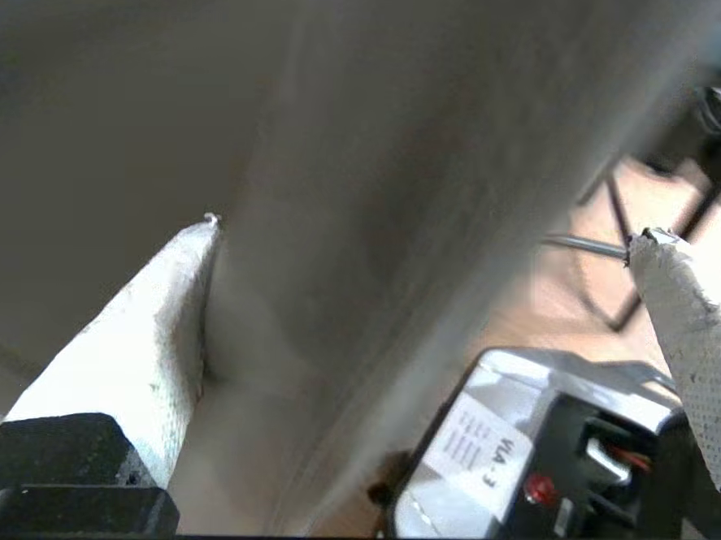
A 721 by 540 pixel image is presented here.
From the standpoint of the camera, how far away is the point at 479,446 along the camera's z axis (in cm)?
55.7

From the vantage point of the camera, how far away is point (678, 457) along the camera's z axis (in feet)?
1.426

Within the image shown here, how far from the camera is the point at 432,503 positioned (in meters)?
0.512

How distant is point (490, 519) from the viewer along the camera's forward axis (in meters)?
0.509

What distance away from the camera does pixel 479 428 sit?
0.571 m

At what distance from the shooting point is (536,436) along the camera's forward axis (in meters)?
0.572

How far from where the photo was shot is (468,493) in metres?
0.523

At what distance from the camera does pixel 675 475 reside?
42.8cm

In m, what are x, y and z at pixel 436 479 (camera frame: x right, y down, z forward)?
(0.076, 0.210, 0.527)

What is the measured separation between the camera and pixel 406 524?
0.500 metres
